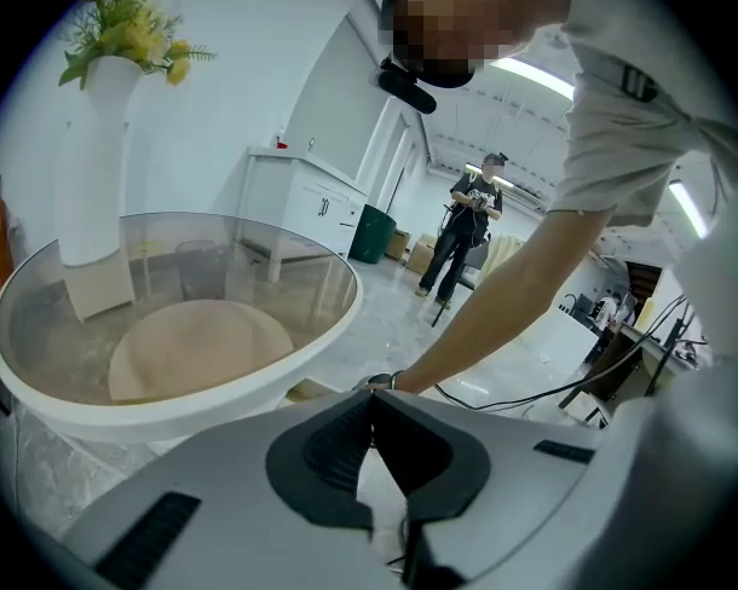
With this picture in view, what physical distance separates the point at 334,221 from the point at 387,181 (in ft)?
8.31

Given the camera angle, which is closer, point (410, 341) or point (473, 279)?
point (410, 341)

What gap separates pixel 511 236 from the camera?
0.88 m

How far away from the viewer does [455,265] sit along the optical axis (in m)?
1.78

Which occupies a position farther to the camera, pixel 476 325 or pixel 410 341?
pixel 410 341

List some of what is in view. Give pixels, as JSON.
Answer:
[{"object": "table", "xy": [240, 375]}]

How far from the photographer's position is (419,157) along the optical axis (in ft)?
11.86

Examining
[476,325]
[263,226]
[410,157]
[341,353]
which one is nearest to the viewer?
[476,325]

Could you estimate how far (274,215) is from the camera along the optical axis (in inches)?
37.63

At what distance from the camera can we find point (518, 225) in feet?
12.24

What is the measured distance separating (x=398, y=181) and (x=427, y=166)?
56.03 inches

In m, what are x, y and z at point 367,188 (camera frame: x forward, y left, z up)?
(2.483, 0.028, 1.597)

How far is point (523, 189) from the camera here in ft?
10.33

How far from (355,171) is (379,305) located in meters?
2.02

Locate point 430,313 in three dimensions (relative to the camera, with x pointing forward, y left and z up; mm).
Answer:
(1566, -544, -167)

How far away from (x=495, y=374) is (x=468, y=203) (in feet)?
4.78

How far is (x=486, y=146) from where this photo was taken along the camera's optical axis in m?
2.66

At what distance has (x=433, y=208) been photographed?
14.340ft
